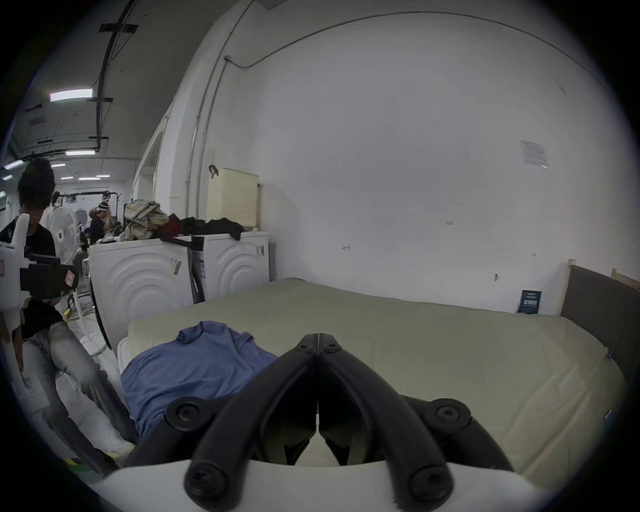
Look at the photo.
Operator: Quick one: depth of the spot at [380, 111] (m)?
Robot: The spot at [380, 111] sits about 1.002 metres away.
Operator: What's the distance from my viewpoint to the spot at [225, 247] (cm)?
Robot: Somewhere near 107.6 centimetres.
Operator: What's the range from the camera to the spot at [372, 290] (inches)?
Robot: I'd estimate 46.5 inches.
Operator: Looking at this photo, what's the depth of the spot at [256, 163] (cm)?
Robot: It's roughly 160.5 centimetres from the lens.
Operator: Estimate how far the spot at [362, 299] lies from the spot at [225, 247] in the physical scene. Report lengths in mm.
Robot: Estimated: 871 millimetres.
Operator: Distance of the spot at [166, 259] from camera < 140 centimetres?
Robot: Yes
